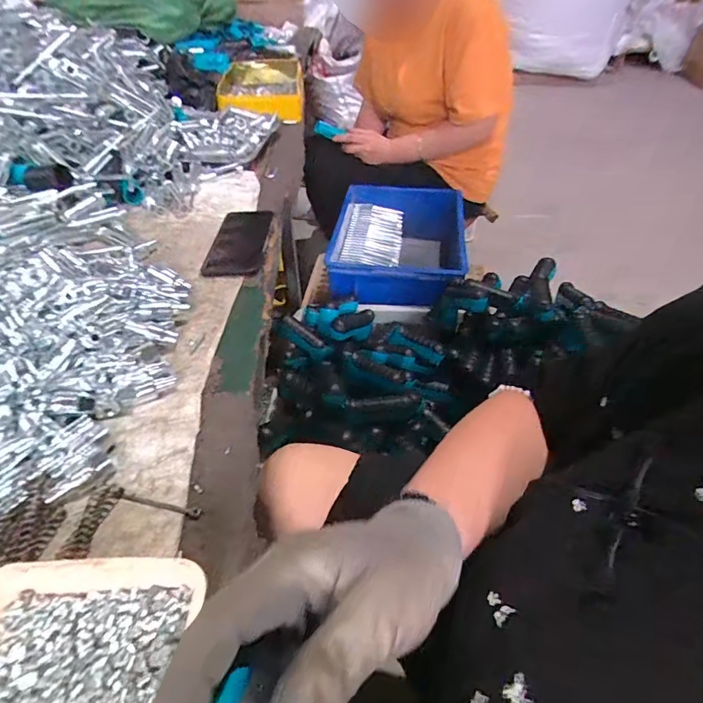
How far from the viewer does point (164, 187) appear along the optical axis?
2.507ft

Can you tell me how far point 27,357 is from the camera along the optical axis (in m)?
0.42

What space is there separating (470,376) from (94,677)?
0.71 meters

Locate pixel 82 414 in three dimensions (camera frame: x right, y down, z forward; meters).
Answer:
(-0.244, 0.057, 0.412)

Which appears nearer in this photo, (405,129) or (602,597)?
(602,597)

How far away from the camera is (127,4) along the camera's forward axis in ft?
4.37

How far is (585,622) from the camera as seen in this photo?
21.3 cm

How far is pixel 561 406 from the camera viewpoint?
322 mm

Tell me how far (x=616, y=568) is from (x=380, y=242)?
1022 mm

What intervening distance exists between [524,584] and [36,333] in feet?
1.51

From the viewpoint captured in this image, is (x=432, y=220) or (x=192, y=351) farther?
(x=432, y=220)

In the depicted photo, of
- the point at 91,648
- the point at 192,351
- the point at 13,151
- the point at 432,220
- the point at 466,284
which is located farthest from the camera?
the point at 432,220

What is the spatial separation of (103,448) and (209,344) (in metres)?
0.16

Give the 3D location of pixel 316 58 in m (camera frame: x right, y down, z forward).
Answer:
(-0.162, -1.361, 2.117)

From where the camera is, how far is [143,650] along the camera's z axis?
0.28 meters

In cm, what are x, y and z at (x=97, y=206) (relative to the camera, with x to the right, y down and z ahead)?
(-38.6, -22.0, 69.1)

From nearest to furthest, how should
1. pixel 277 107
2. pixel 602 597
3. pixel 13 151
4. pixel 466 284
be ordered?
pixel 602 597 → pixel 13 151 → pixel 466 284 → pixel 277 107

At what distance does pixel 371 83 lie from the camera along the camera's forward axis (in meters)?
1.30

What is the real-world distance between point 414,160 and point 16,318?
1057 millimetres

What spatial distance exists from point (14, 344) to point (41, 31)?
68.0cm

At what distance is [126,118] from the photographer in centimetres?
80.8

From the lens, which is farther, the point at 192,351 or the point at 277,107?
the point at 277,107

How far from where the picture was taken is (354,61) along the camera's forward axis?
77.88 inches
